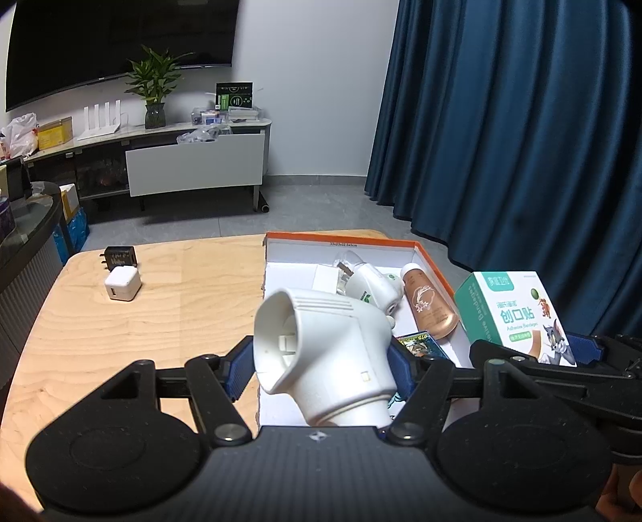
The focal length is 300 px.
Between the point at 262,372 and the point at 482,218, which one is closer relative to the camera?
the point at 262,372

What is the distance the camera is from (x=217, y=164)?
116.2 centimetres

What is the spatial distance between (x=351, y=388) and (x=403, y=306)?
30.9 cm

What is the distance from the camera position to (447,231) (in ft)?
4.551

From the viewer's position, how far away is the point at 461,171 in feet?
3.970

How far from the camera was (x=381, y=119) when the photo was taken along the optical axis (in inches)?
62.27

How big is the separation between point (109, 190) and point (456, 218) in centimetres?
166.9

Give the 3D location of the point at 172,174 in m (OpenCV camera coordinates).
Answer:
(-0.626, -0.426, 1.106)

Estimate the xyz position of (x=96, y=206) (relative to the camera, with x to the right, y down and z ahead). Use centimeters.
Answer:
(-124.3, -38.4, 128.9)

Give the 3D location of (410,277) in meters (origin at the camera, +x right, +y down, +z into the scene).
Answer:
(0.126, 0.003, 0.411)

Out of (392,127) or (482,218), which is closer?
(482,218)

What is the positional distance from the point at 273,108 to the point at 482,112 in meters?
1.108

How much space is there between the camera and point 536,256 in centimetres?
92.0

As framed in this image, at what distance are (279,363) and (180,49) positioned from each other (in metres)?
1.651

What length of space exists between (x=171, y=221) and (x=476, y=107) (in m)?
1.507

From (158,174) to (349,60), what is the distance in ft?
4.041

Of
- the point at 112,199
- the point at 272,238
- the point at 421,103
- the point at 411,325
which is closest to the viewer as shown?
the point at 411,325

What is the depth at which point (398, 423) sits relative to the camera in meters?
0.063

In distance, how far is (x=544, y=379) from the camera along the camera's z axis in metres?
0.097

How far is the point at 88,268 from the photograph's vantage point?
369mm

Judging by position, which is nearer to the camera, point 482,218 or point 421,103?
point 482,218

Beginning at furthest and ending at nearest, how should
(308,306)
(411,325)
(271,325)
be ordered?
(411,325) > (271,325) > (308,306)

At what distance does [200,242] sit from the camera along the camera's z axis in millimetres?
466
